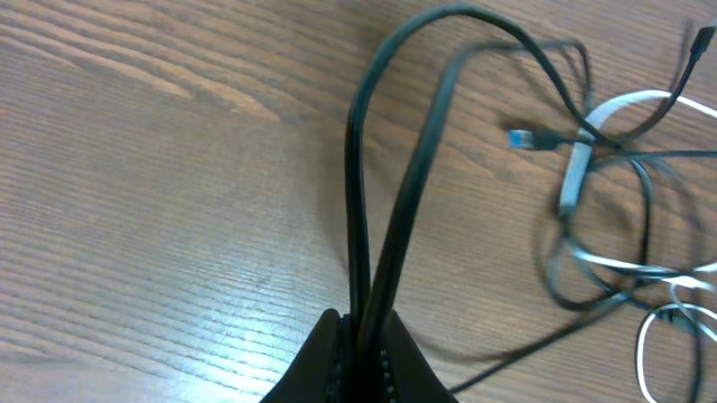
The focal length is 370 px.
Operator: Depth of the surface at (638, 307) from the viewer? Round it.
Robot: approx. 28 centimetres
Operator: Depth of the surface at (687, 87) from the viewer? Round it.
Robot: approx. 30 centimetres
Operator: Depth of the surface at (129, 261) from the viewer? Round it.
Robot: approx. 23 centimetres
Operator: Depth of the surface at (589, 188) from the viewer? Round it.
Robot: approx. 28 centimetres
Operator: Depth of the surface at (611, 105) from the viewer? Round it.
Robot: approx. 29 centimetres
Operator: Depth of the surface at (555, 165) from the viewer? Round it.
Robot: approx. 28 centimetres
